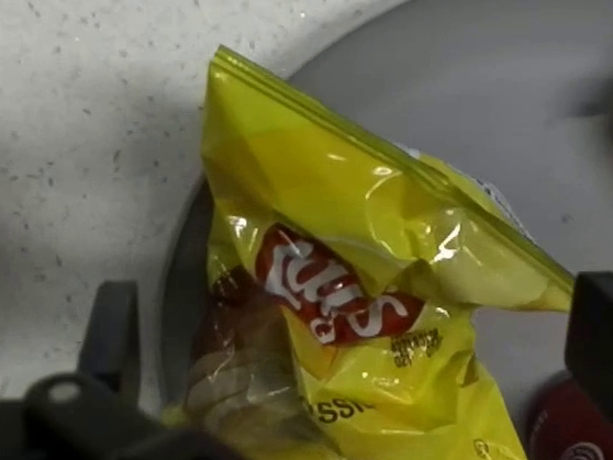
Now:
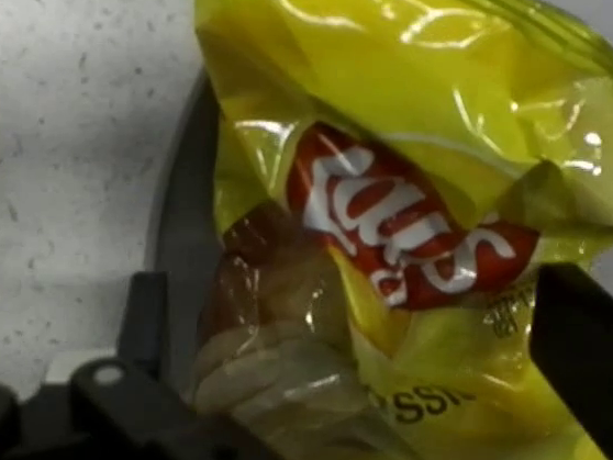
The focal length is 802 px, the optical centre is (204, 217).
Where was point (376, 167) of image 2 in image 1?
[315, 253]
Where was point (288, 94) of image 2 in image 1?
[259, 204]
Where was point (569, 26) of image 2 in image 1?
[436, 177]
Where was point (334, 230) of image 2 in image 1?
[285, 293]
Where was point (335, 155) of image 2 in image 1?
[289, 244]
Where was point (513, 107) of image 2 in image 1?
[402, 223]
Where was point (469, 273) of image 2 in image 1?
[377, 324]
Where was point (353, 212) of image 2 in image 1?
[300, 280]
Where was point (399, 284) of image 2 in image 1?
[330, 329]
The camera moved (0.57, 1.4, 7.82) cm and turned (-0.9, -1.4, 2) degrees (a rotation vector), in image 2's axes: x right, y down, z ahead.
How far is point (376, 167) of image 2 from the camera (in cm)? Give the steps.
Same point in image 1: (315, 253)
Lens distortion: small
Without the rotation = (315, 253) rotated by (0.9, 1.4, -2) degrees = (336, 236)
Disparity in y = 236 - 167 = 69 px
Pixels from centre = 236 - 217 = 19 px
Depth = (focal length * move down - pixels from centre * move ahead) / disparity = (802 * 1.4 - 19 * 7.82) / 69 = (1122.8 - 148.58) / 69 = 974.22 / 69 = 14.1 cm
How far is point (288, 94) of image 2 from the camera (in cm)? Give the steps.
Same point in image 1: (259, 204)
Lens distortion: small
Without the rotation = (259, 204) rotated by (0.9, 1.4, -2) degrees = (278, 189)
Disparity in y = 189 - 94 = 95 px
Pixels from centre = 189 - 217 = -28 px
Depth = (focal length * move down - pixels from centre * move ahead) / disparity = (802 * 1.4 - (-28) * 7.82) / 95 = (1122.8 - (-218.96)) / 95 = 1341.76 / 95 = 14.1 cm
